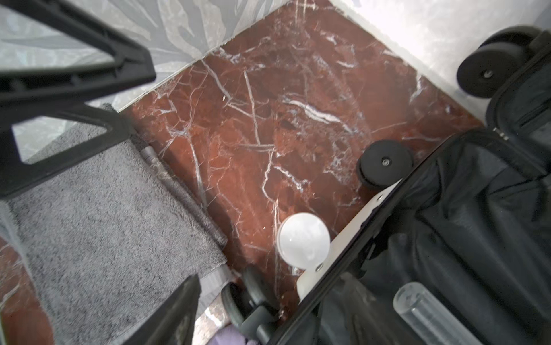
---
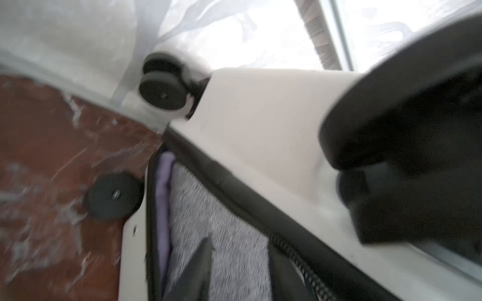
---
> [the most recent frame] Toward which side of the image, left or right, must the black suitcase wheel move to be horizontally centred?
right
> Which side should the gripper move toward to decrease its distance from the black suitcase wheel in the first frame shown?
right
